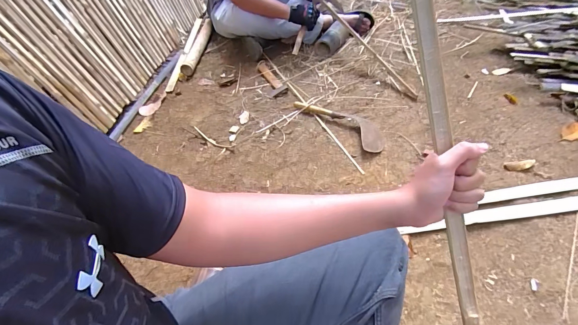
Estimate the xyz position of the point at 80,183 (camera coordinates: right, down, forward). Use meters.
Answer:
(-0.168, 0.017, 0.255)

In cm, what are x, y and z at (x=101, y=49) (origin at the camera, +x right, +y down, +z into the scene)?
(-75.0, -45.1, 126.0)

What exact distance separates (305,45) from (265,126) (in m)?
0.640

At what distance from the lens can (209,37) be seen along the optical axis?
6.095 ft

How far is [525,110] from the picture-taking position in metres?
1.166

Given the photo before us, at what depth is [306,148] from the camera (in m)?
1.091

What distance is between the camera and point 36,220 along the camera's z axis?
0.688 ft

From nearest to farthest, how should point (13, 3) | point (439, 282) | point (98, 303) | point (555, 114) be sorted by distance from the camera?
point (98, 303) → point (439, 282) → point (13, 3) → point (555, 114)

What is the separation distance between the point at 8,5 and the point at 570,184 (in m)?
1.747

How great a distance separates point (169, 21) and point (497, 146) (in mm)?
1737

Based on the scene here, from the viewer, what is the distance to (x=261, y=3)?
142.8 cm

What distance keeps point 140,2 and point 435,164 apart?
5.750 ft

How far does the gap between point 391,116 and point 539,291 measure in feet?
2.245

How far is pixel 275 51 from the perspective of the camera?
5.367 ft

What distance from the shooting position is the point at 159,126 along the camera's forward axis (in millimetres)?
1216

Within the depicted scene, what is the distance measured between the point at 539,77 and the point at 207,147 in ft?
4.426

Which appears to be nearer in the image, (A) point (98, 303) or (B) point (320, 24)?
(A) point (98, 303)

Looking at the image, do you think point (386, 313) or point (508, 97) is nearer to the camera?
point (386, 313)

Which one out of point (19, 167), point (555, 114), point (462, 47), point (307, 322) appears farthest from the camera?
point (462, 47)

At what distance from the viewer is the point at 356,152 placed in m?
1.064

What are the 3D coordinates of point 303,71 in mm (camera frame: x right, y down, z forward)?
(66, -418, 1452)

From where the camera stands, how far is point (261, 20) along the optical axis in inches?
58.69

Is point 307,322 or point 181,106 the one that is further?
point 181,106
